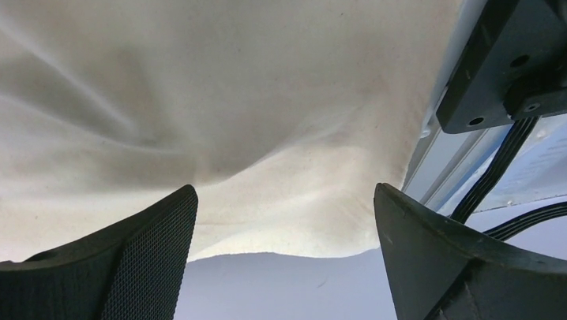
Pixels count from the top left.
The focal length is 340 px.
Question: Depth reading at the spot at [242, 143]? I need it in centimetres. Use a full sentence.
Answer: The spot at [242, 143] is at a depth of 14.8 cm.

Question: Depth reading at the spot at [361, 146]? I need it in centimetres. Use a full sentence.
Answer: The spot at [361, 146] is at a depth of 16.9 cm.

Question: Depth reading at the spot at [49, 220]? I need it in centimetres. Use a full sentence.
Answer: The spot at [49, 220] is at a depth of 18.3 cm.

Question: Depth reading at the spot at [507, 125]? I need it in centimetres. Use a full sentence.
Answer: The spot at [507, 125] is at a depth of 18.2 cm.

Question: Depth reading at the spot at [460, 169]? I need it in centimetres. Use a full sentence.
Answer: The spot at [460, 169] is at a depth of 22.9 cm.

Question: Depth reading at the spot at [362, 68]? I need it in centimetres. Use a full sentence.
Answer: The spot at [362, 68] is at a depth of 12.0 cm.

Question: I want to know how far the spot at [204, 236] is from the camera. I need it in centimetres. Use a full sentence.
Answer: Along the camera's viewing axis, the spot at [204, 236] is 24.6 cm out.

